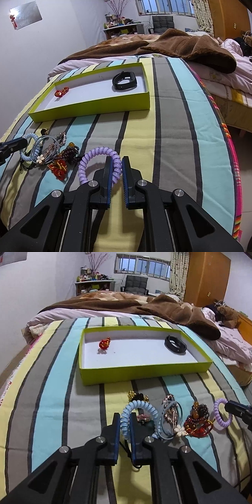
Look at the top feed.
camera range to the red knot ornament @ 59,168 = 5 inches
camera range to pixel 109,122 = 8 inches
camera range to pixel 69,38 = 49 inches
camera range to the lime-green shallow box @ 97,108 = 8 inches
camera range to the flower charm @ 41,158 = 6 inches
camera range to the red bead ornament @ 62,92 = 11 inches
